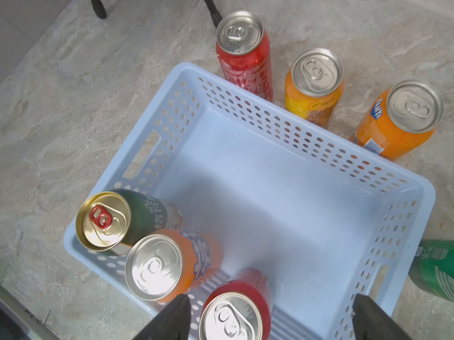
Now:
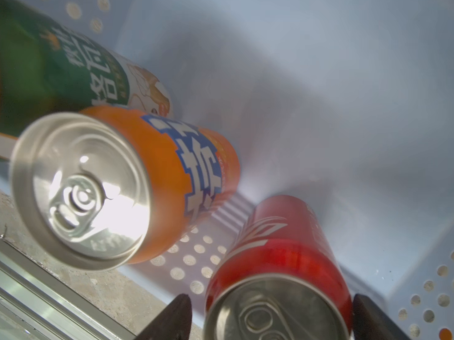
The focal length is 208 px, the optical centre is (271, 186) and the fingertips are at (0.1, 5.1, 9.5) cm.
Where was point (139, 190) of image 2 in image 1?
[177, 262]
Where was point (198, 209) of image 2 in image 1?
[199, 272]
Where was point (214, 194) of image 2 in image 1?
[206, 266]
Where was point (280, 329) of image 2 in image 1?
[234, 319]
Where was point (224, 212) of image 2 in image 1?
[210, 283]
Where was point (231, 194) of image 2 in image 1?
[216, 271]
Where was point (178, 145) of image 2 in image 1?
[192, 242]
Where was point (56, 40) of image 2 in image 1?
[147, 205]
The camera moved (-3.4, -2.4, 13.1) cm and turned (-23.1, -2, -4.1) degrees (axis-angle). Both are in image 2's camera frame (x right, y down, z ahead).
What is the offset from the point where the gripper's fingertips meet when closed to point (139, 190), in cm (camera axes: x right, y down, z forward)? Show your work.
Same point in image 1: (177, 262)
Lens distortion: small
Without the rotation = (177, 262) rotated by (23.1, 2, 4.1) degrees = (188, 169)
Disparity in x = 188 - 139 = 49 px
Pixels from centre = 188 - 271 = -83 px
Depth = (focal length * move right - pixels from centre * move ahead) / disparity = (208 * (-3.4) - (-83) * 13.1) / 49 = (-707.2 - (-1087.3)) / 49 = 380.1 / 49 = 7.8 cm
Right of the camera = (x - centre x) * depth / focal length = (139 - 271) * 7.8 / 208 = -4.9 cm
Down from the camera = (y - centre y) * depth / focal length = (190 - 186) * 7.8 / 208 = 0.1 cm
From the fingertips = (right, down, depth) - fingertips = (-4.9, 0.1, 7.8) - (0.1, 5.1, 9.5) = (-5.0, -5.0, -1.7) cm
Between the fingers? no
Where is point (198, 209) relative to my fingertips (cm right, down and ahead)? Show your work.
Same point in image 1: (199, 272)
Lens distortion: small, but non-square pixels can throw off triangulation
Estimated depth: about 10.3 cm
Right of the camera = (x - centre x) * depth / focal length = (198 - 271) * 10.3 / 208 = -3.6 cm
Down from the camera = (y - centre y) * depth / focal length = (209 - 186) * 10.3 / 208 = 1.1 cm
From the fingertips = (right, down, depth) - fingertips = (-3.6, 1.1, 10.3) - (0.1, 5.1, 9.5) = (-3.7, -4.0, 0.8) cm
Between the fingers? no
